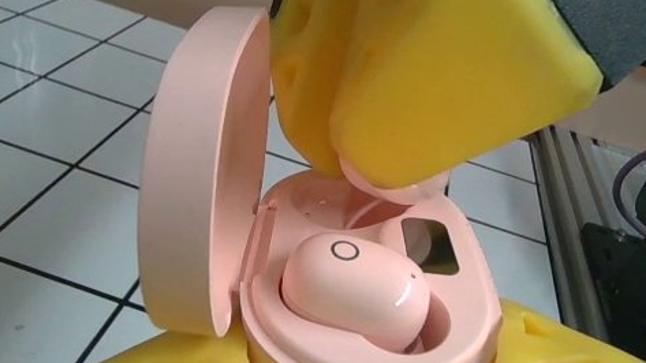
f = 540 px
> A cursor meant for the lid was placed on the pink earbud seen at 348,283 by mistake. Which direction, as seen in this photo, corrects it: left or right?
Left.
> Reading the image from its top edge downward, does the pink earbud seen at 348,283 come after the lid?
Yes.
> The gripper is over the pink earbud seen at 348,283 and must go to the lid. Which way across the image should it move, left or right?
Left.
